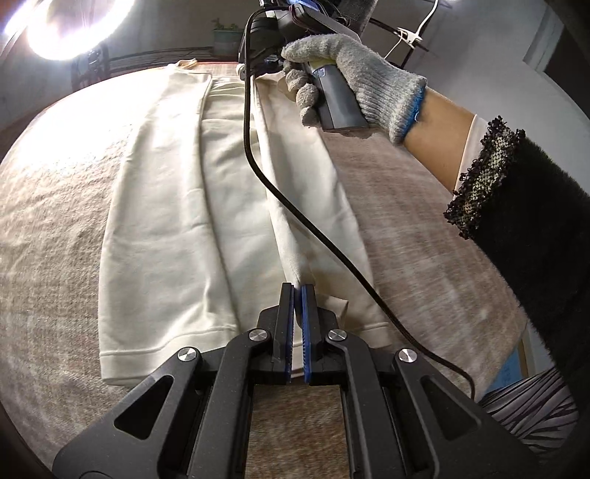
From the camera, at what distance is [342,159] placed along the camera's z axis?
23.8 centimetres

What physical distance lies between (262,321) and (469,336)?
216 mm

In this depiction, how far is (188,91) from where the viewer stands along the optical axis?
10.00 inches

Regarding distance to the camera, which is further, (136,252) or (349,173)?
(349,173)

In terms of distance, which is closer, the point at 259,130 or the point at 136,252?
the point at 136,252

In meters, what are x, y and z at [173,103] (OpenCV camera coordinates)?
(-0.160, -0.171, 0.229)

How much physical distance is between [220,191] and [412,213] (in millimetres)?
198

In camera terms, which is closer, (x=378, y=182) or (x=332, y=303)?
(x=332, y=303)

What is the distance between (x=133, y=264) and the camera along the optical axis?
0.408ft

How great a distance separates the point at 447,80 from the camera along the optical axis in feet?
2.869

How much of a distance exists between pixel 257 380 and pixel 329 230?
121mm

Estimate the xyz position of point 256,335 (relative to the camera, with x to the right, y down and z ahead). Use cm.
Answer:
(-1.4, 3.7, 7.6)

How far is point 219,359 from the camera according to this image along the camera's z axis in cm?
6.7

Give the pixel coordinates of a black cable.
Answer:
[293,208]

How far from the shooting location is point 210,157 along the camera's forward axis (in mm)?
189

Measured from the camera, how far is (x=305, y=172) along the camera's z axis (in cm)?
18.8

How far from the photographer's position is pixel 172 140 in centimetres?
19.1

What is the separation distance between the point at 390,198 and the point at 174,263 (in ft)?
0.695
